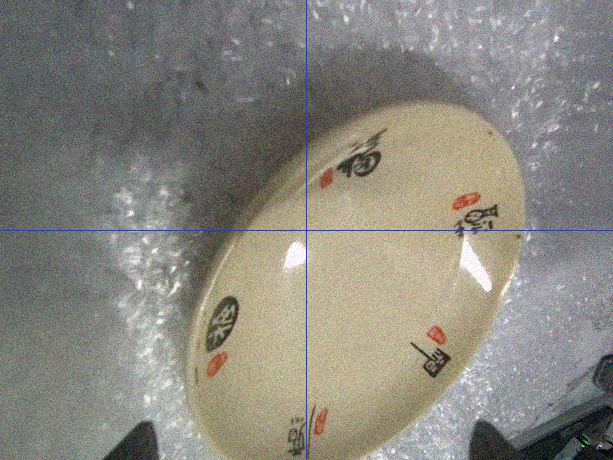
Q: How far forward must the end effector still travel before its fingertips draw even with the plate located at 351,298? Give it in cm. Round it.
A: 6
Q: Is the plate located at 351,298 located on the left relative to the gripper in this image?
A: no
